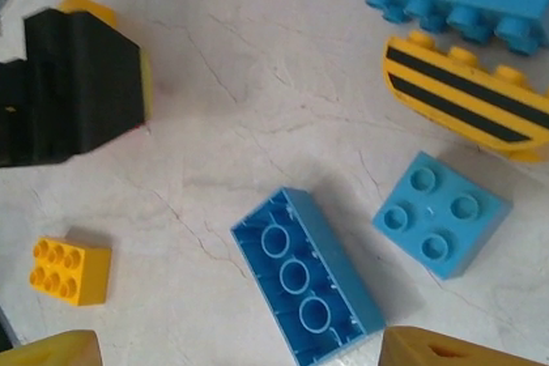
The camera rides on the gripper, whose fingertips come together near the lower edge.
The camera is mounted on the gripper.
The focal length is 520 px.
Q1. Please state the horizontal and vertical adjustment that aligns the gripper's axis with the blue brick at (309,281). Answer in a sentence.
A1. It's 2.8 centimeters right and 5.3 centimeters down.

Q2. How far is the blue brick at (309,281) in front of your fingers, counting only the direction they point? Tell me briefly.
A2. About 8.6 centimeters along the axis.

